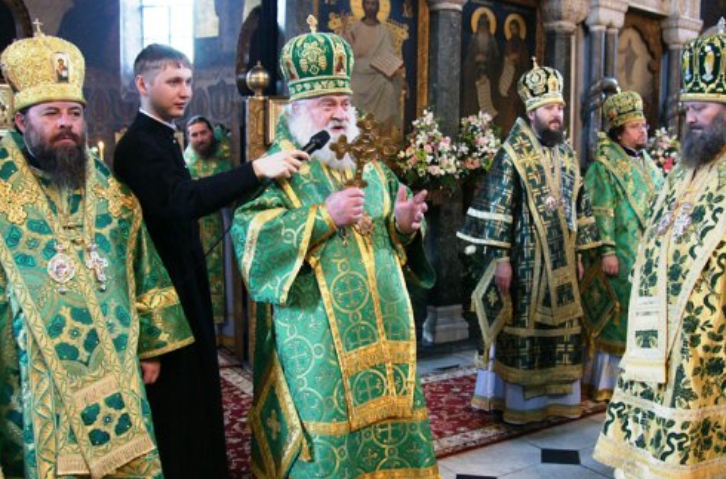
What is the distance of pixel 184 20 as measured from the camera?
10501 millimetres

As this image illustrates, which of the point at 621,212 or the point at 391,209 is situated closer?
the point at 391,209

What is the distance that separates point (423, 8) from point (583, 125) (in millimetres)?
2789

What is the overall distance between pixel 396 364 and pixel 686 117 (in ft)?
5.77

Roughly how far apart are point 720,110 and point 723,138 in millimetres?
125

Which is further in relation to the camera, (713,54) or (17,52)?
(713,54)

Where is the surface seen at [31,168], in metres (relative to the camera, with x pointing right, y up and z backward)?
(-1.18, 0.25, -2.74)

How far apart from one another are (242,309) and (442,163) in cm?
225

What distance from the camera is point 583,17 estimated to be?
348 inches

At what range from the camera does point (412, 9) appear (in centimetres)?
758

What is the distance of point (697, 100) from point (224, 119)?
659 cm

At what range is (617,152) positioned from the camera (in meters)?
5.57

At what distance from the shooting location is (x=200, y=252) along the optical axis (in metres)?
3.38

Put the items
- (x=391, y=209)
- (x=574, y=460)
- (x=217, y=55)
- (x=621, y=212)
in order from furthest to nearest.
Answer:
(x=217, y=55)
(x=621, y=212)
(x=574, y=460)
(x=391, y=209)

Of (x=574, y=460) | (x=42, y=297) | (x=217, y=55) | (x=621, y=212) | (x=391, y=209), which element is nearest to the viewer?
(x=42, y=297)

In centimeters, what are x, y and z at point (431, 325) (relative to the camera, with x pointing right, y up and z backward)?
(70, -87, -759)

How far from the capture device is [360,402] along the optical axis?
2912 millimetres

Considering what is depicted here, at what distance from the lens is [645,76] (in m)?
10.4

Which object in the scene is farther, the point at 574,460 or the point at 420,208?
the point at 574,460

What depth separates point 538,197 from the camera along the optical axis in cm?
489

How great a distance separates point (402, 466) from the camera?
303cm

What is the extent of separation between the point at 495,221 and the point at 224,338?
366cm

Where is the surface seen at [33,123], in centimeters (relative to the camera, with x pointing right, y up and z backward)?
(-115, 40, -268)
